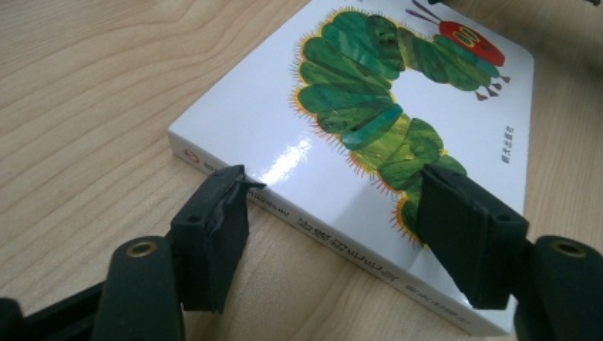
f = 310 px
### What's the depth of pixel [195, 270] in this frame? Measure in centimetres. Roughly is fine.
7 centimetres

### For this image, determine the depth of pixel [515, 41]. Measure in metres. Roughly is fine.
0.22 metres

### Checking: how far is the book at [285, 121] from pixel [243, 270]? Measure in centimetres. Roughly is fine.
5 centimetres

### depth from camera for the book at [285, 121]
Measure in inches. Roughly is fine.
4 inches

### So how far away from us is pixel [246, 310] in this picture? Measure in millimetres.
99 millimetres

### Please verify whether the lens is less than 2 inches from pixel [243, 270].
nope

